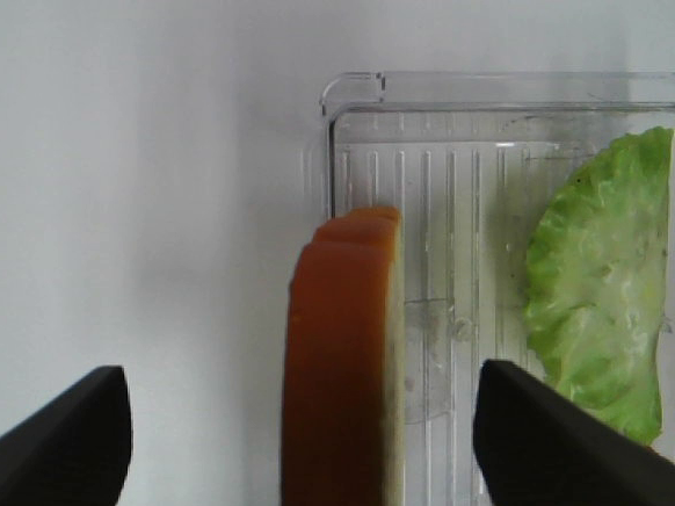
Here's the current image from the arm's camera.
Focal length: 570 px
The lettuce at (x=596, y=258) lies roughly 127 mm from the fingertips.
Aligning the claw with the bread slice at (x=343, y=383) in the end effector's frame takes 8 mm right and 13 mm up.
